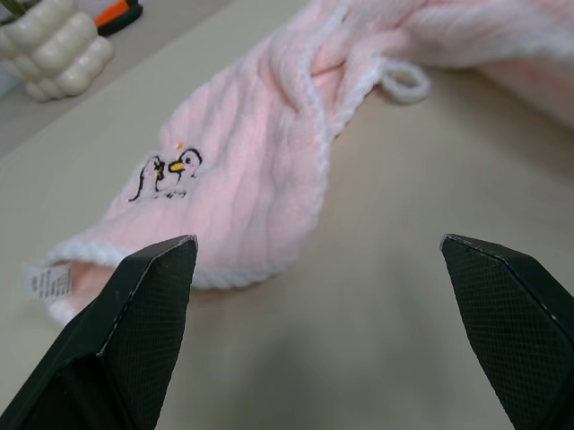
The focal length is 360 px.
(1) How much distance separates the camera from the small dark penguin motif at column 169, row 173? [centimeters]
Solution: 21.6 cm
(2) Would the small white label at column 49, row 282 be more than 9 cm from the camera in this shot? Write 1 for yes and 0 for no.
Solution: 1
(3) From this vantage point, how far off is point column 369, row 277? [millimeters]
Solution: 138 mm
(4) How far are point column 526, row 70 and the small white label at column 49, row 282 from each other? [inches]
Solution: 10.0 in
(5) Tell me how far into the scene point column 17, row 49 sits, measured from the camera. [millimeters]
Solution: 352 mm
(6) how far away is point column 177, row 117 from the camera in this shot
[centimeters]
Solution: 23.6 cm
